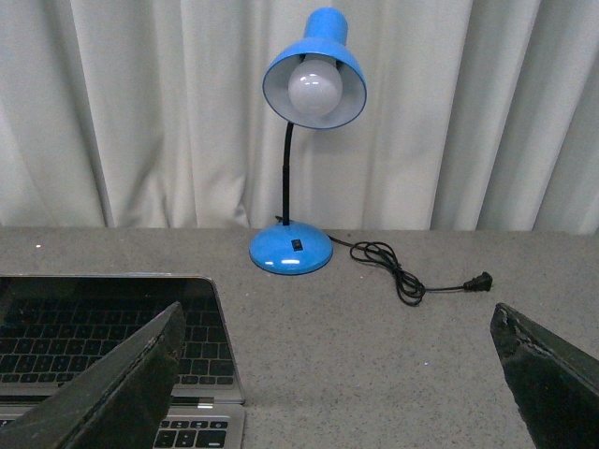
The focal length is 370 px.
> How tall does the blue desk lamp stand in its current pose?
34.3 cm
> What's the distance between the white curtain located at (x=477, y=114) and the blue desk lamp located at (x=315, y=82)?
34.8 cm
